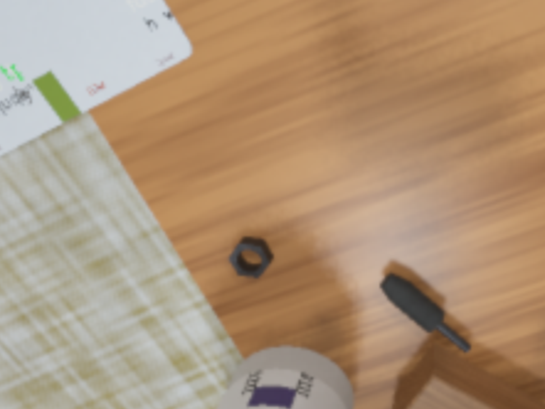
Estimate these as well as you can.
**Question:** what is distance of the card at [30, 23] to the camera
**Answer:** Depth: 23.9 cm.

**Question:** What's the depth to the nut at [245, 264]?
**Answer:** Its depth is about 25.3 cm.

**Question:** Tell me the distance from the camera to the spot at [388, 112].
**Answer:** Roughly 22.2 cm.

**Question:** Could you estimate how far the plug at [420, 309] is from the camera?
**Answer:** 23.6 cm.

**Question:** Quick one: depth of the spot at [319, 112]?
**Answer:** Looks like 22.8 cm.

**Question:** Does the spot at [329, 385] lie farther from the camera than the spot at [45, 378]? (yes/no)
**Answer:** No

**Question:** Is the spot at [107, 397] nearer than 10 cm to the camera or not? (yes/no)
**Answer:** No

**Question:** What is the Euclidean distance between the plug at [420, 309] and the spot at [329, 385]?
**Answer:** Best guess: 4.7 cm.

